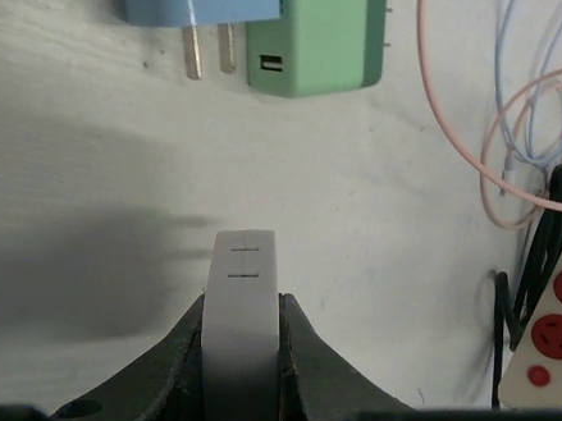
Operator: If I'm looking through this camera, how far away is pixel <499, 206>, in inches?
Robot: 14.4 in
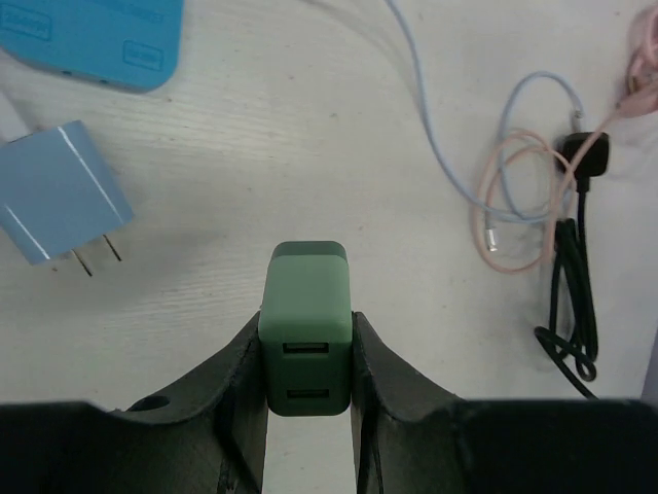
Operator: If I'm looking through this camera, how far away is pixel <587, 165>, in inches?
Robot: 13.5 in
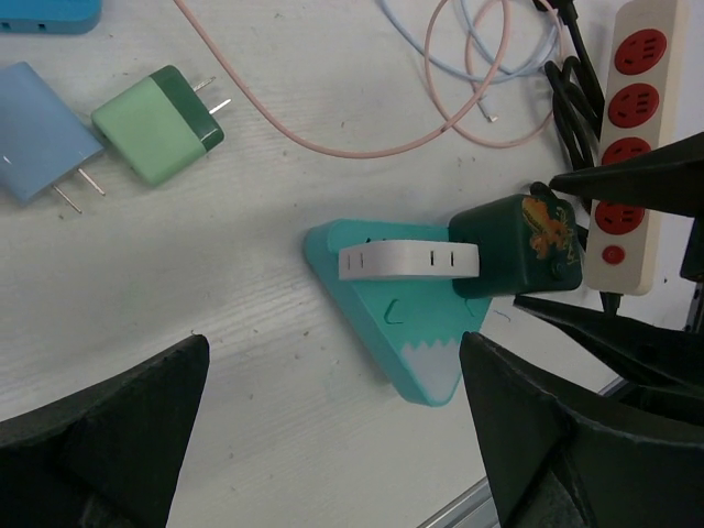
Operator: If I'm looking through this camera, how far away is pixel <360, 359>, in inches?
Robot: 11.6 in
